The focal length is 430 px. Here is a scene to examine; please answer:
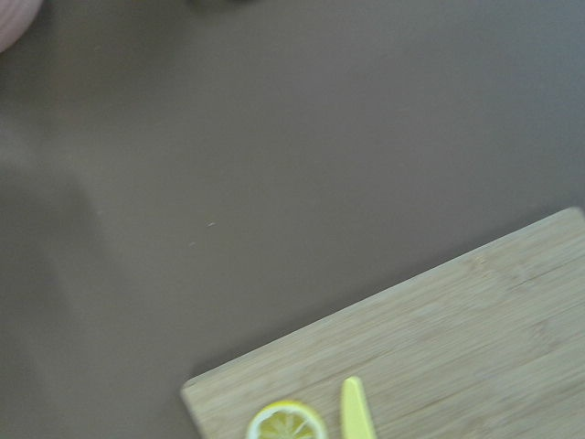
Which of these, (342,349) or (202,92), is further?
(202,92)

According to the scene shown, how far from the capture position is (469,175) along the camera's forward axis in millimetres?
331

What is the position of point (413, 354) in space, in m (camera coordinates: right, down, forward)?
(0.088, 0.096, 0.310)

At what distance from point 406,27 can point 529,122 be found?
0.399ft

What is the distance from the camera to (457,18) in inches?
13.25

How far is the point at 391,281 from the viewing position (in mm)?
330

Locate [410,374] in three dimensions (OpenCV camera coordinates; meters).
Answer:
(0.086, 0.111, 0.309)

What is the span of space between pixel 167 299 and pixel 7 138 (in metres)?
0.192

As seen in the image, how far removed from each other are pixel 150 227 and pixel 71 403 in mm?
155

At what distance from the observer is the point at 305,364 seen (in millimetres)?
315

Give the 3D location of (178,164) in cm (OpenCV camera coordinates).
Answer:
(-9.3, -4.7, 34.5)

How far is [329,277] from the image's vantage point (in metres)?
0.333

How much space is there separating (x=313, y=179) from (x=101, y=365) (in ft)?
0.743

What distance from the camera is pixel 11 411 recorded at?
13.54 inches

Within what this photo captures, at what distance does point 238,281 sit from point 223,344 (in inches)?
2.00

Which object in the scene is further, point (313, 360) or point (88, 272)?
point (88, 272)

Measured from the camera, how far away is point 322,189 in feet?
1.106

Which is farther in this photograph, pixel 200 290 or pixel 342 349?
pixel 200 290

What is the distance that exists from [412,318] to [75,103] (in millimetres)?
319

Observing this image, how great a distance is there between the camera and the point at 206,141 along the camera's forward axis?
1.129ft

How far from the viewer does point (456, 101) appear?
1.095 ft
